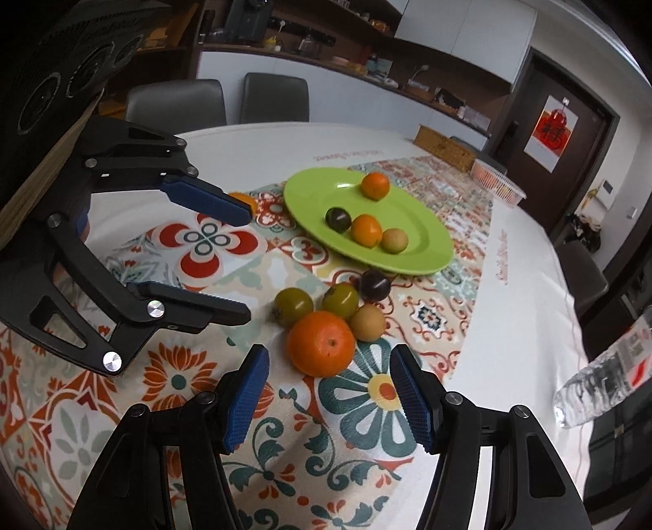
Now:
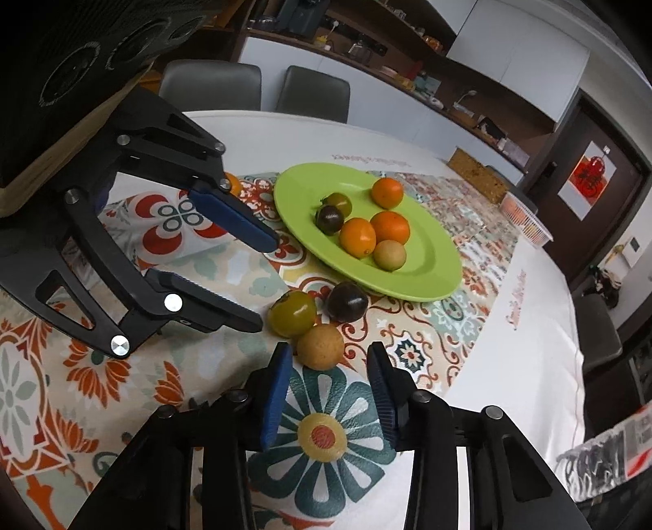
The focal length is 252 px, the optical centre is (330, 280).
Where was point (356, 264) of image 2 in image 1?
[370, 253]
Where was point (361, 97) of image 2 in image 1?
[319, 91]
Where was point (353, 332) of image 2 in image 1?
[383, 308]
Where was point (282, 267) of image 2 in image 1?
[314, 267]
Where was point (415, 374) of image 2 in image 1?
[437, 331]
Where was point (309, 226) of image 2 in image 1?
[323, 228]
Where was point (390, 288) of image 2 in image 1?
[401, 268]
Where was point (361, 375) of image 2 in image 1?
[398, 339]
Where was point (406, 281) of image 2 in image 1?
[411, 259]
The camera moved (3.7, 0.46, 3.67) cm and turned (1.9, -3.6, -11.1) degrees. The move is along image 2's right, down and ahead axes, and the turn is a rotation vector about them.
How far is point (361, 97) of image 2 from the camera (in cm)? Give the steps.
Match in image 1: (319, 91)
Lens distortion: too large to triangulate
Estimated depth ~ 113.9 cm
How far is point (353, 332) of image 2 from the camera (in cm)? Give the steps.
Match in image 1: (383, 308)
Lens distortion: small
With the camera's turn undone = (383, 308) rotated by (-1.9, 3.6, 11.1) degrees = (393, 328)
Disparity in x = 393 - 353 = 40 px
Pixels from centre = 393 - 330 = 63 px
Depth = (focal length * move right - pixels from centre * move ahead) / disparity = (252 * 3.7 - 63 * 3.67) / 40 = (932.4 - 231.21) / 40 = 701.19 / 40 = 17.5 cm
